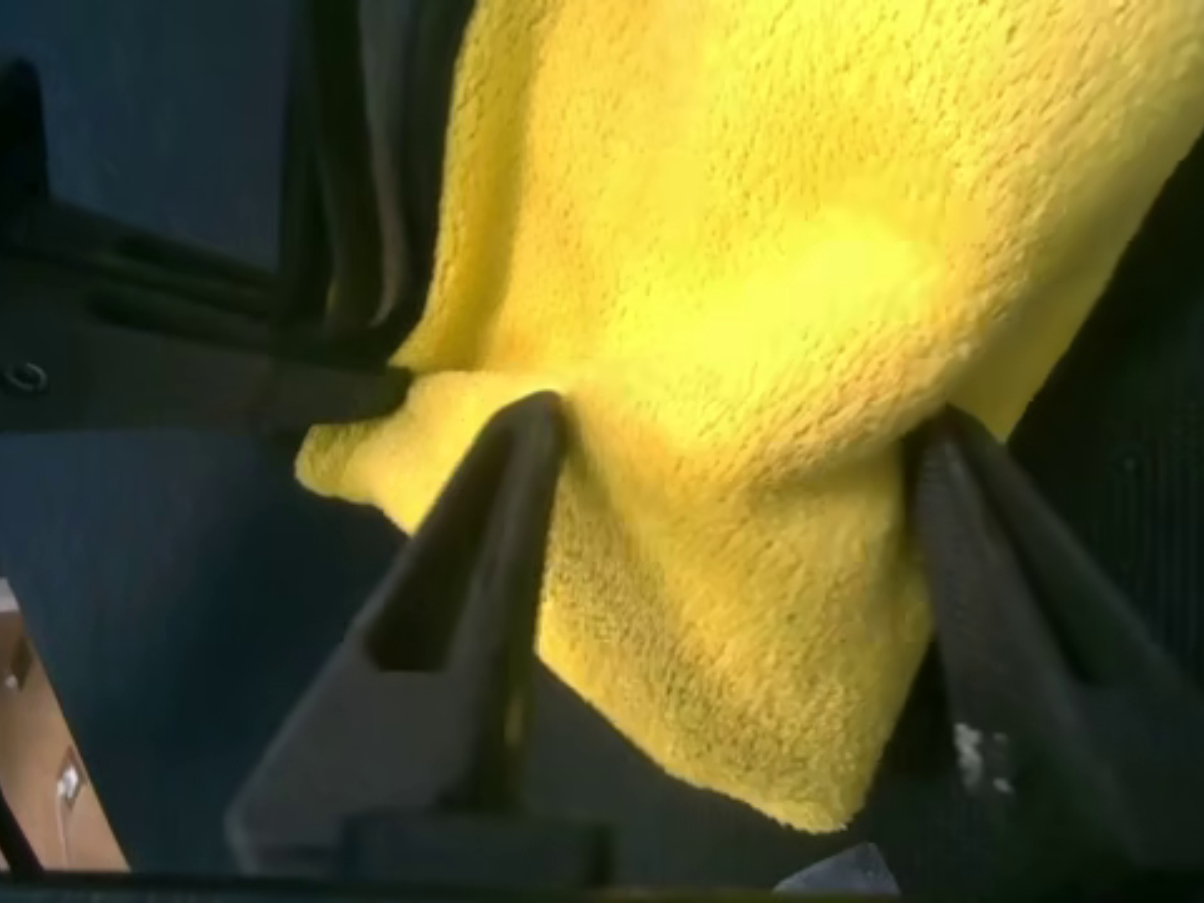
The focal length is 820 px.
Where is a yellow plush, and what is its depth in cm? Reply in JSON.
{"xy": [791, 327], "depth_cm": 12.2}
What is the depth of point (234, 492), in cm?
25.0
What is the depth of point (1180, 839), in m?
0.071
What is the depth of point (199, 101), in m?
0.271
